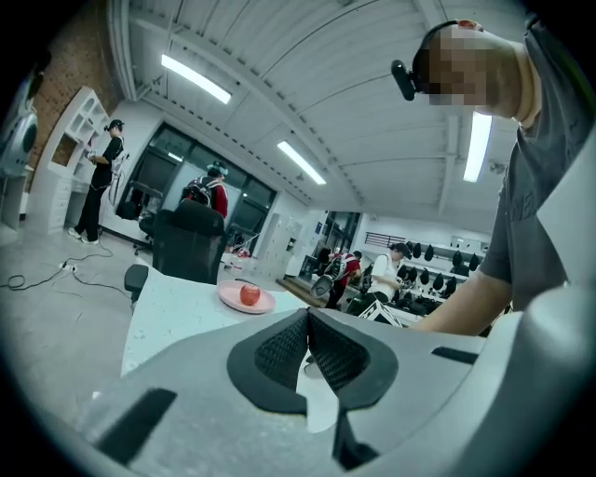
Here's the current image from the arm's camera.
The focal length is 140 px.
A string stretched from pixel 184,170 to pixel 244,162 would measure 1.46 m.
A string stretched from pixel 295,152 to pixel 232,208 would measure 2.34 m.
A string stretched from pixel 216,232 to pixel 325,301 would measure 2.82 m.
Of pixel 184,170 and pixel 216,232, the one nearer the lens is pixel 216,232.
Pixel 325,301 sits 3.02 m from the camera.
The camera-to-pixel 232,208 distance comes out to 3.50 m.
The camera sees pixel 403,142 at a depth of 1.50 m.
